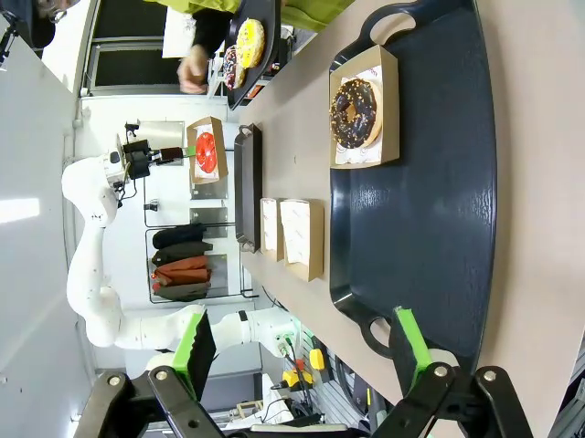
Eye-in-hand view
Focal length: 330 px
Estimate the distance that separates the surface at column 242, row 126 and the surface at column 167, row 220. 3.53 meters.
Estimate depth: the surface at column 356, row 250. 0.48 meters.
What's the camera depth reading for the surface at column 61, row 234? 3.26 meters.
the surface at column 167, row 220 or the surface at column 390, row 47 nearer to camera The surface at column 390, row 47.
